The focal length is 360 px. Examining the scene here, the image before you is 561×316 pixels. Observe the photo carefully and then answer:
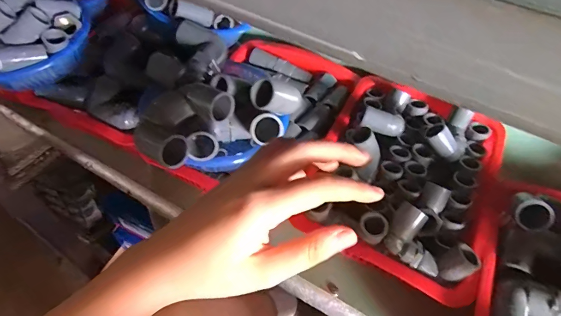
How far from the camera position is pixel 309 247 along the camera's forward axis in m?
0.22

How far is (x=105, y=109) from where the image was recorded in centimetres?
46.2

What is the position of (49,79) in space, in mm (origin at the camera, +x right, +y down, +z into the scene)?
(-301, -102, 467)

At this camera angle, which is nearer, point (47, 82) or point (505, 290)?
point (505, 290)

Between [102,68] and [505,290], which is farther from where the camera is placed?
[102,68]

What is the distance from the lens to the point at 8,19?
431 millimetres

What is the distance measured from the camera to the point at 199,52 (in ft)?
1.41

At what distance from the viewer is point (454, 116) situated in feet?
1.56

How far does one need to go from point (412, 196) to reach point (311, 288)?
0.16 metres

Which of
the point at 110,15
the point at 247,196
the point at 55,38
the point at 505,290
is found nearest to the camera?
the point at 247,196

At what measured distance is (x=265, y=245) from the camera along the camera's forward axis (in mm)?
227

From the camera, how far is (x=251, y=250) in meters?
0.22

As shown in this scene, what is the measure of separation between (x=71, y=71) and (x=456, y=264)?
1.732 feet

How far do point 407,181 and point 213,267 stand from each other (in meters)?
0.29

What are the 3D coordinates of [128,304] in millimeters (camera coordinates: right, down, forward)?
(-94, 91, 222)

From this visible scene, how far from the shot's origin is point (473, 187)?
16.81 inches

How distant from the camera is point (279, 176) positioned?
8.91 inches

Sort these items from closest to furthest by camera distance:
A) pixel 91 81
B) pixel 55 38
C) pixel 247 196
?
1. pixel 247 196
2. pixel 55 38
3. pixel 91 81

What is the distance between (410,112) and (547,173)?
7.80 inches

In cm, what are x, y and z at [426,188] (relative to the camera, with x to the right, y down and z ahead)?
(16.7, 3.5, 41.0)

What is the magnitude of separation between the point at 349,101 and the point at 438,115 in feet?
0.40

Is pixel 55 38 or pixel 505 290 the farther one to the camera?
pixel 55 38

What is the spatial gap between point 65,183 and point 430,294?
2.238ft
